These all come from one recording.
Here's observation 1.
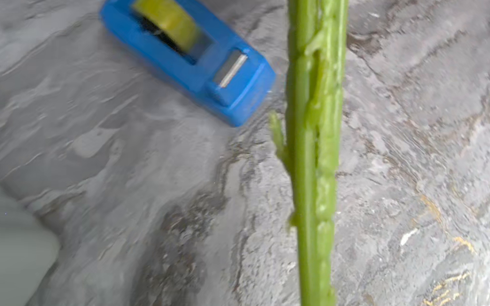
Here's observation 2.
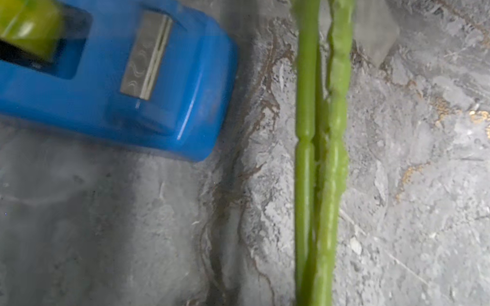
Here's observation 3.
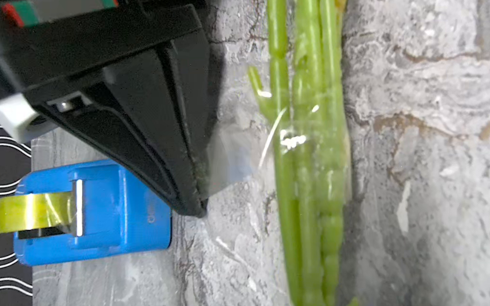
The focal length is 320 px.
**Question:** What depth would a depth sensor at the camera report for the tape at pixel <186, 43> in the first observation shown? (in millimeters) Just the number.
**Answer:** 227

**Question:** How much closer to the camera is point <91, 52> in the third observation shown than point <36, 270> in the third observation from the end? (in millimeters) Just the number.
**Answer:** 122

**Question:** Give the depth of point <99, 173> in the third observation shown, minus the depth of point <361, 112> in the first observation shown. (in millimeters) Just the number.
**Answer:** -38

